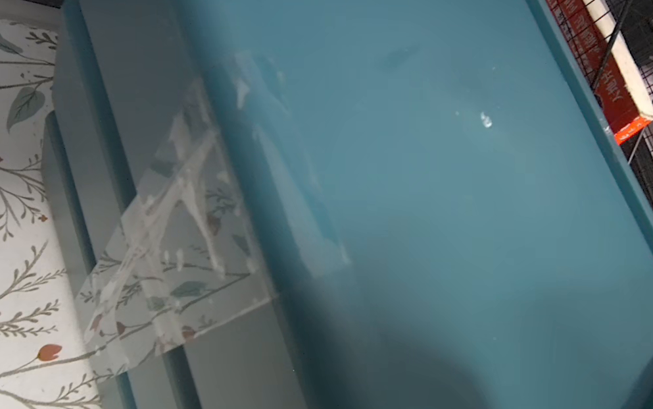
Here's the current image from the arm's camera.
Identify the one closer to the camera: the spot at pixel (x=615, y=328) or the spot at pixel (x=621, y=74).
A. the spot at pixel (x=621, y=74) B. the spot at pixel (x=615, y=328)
B.

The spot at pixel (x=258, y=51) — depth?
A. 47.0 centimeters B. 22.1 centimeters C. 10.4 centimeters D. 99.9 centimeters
C.

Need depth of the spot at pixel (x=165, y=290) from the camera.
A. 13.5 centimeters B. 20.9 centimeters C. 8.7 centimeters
A.

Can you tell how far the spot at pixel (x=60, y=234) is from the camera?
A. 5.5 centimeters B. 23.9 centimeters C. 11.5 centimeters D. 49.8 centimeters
B.

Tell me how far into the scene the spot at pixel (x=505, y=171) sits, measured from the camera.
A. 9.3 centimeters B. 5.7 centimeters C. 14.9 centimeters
C.

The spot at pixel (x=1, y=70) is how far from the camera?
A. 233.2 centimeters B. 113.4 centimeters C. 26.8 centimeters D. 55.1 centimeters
C.

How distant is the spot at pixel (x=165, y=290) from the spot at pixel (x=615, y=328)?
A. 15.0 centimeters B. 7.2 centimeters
A.

